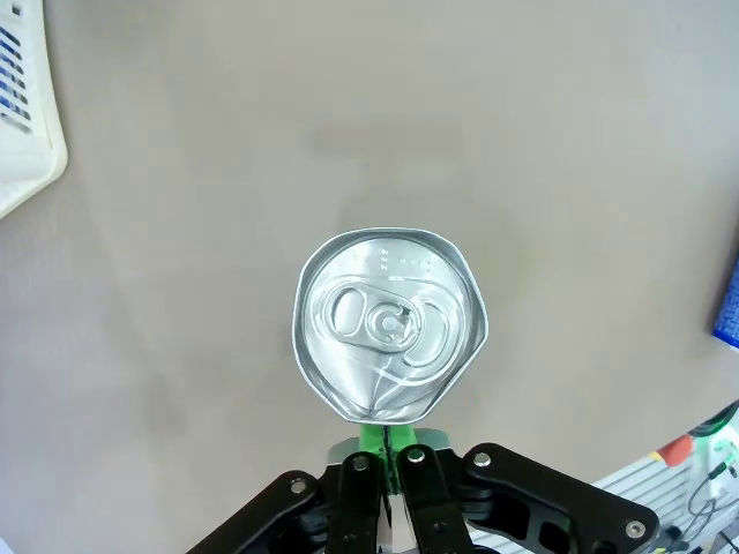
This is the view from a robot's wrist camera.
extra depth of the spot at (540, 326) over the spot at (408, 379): 12 cm
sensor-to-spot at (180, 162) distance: 22 cm
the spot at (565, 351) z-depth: 26 cm
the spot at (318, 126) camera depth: 22 cm
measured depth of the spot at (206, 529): 29 cm
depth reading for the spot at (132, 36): 20 cm
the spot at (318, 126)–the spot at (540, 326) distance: 18 cm
